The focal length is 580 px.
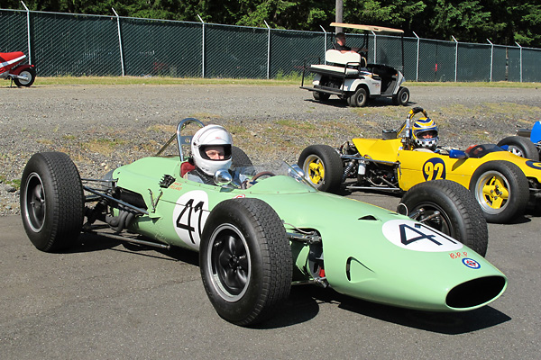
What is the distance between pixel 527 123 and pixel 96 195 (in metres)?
16.3

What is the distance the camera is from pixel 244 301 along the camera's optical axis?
4117 millimetres

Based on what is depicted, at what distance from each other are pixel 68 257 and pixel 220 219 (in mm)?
2217

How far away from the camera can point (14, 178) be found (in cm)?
883

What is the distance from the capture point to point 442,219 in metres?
5.31

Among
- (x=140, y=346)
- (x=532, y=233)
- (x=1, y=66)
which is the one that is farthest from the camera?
(x=1, y=66)

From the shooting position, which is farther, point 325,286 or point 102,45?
point 102,45

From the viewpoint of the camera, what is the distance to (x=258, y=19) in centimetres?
3028

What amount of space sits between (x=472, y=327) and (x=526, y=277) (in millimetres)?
1529

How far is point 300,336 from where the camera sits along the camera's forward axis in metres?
4.13

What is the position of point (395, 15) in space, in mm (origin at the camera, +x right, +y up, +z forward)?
(7530, 9922, 35219)

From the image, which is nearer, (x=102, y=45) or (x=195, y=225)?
(x=195, y=225)

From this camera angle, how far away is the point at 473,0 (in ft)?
129

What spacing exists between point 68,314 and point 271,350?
1.63m

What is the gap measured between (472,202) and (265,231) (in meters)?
2.17

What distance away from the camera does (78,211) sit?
575 cm

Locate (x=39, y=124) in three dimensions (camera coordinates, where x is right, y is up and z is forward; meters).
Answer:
(-4.59, 1.10, 11.59)

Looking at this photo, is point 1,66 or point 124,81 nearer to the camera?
point 1,66

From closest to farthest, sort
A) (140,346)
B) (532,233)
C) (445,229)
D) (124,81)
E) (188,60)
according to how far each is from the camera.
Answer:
(140,346)
(445,229)
(532,233)
(124,81)
(188,60)

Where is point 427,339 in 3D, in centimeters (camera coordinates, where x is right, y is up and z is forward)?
(111, -113, 411)

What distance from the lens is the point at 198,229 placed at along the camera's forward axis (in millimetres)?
5195

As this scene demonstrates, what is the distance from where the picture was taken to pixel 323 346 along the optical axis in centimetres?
399

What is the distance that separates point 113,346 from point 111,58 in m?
20.2
